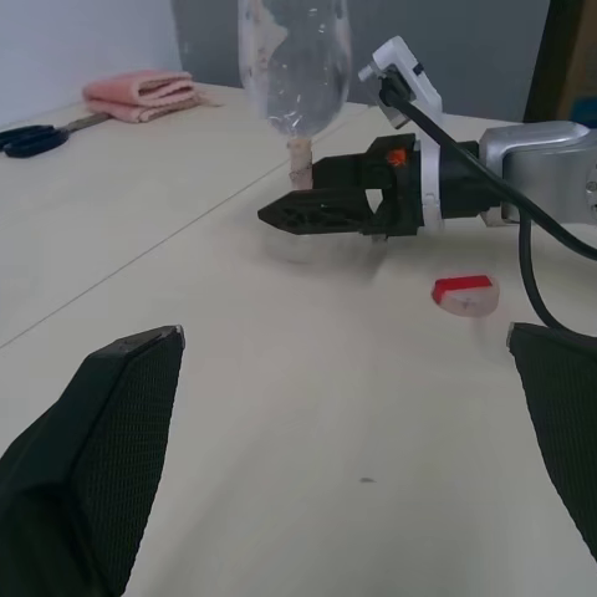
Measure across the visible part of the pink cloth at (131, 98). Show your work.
Real size ≈ 14.9 cm
Opposite edges: (89, 109), (193, 83)
Size in pixels = √((193 - 89)² + (109 - 83)²) = 107 px
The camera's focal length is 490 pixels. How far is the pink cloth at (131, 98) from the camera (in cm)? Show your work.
Distance from the camera = focal length · real size / size in pixels = 490 · 14.9 / 107 = 68.2 cm
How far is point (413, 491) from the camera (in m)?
0.201
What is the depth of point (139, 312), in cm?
30.0
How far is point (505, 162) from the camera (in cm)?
27.6
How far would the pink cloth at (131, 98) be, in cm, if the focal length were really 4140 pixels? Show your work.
Distance from the camera = focal length · real size / size in pixels = 4140 · 14.9 / 107 = 576.5 cm
